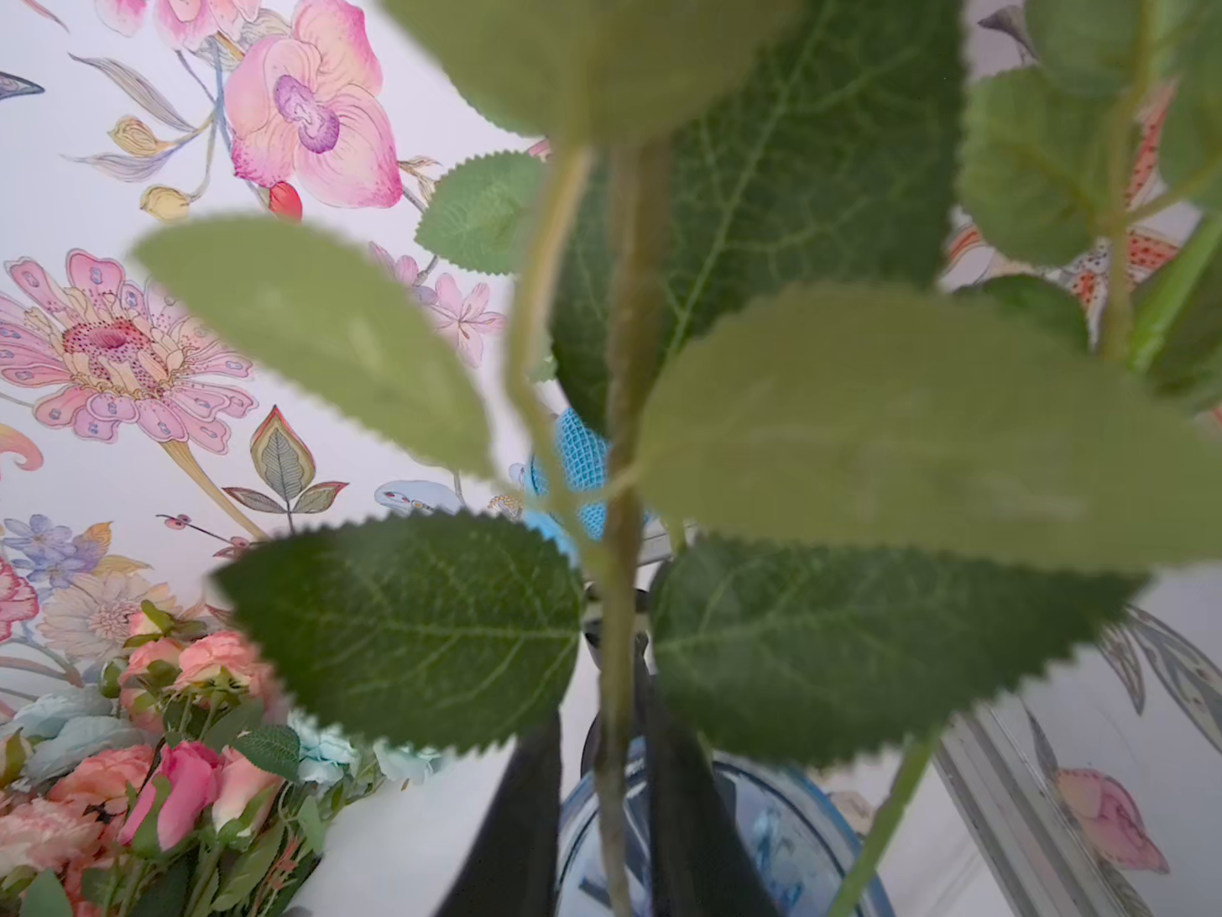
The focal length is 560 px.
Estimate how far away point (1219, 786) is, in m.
0.238
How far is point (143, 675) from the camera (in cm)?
46.4
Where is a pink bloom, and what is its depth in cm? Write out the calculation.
Position in the image: (310, 125)
Endpoints: (230, 121), (376, 94)
Size in pixels = sqrt((376 - 230)**2 + (121 - 94)**2) = 148 px
Actual size ~ 7.7 cm
Distance = focal length * actual size / size in pixels = 560 * 7.7 / 148 = 29.1 cm
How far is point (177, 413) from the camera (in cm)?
38.4
